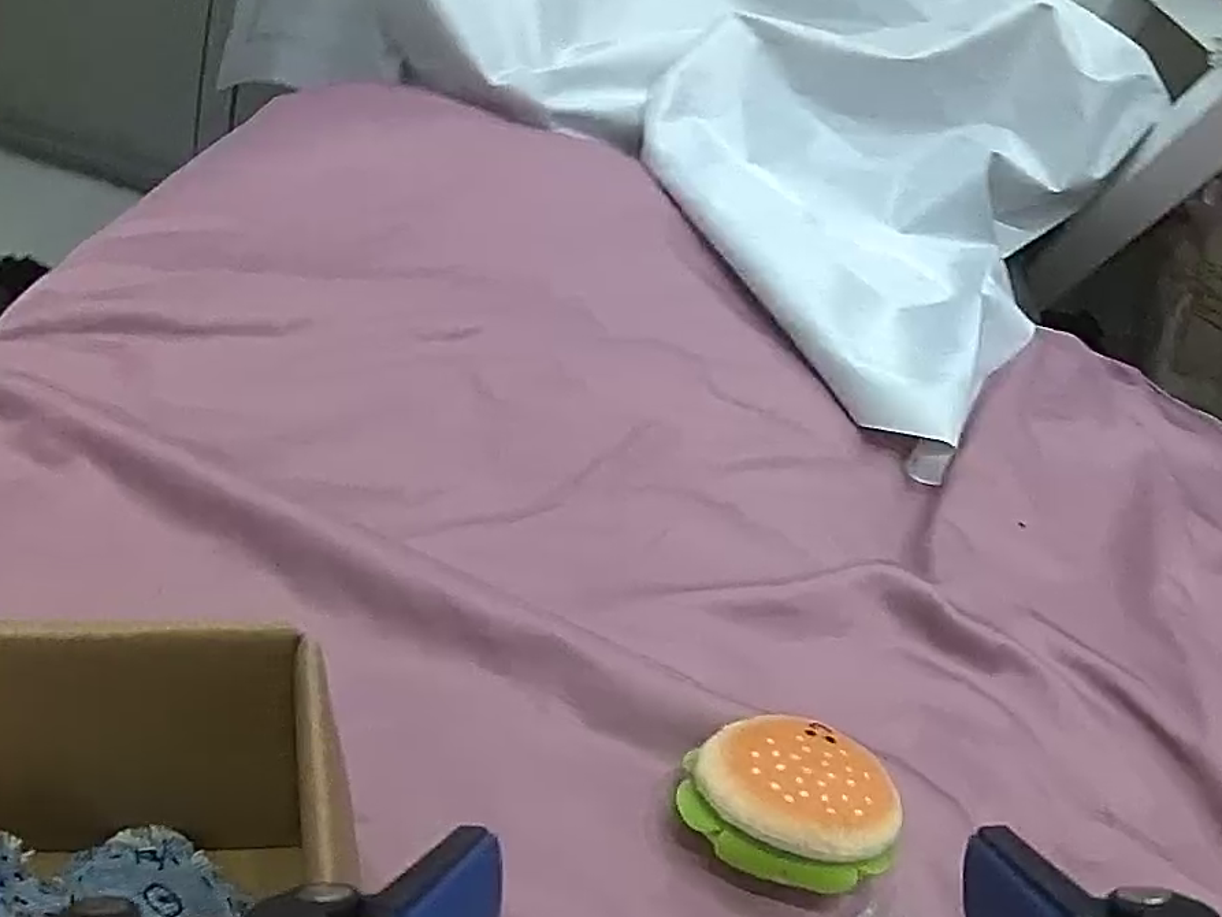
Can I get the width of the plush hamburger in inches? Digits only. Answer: 2.4
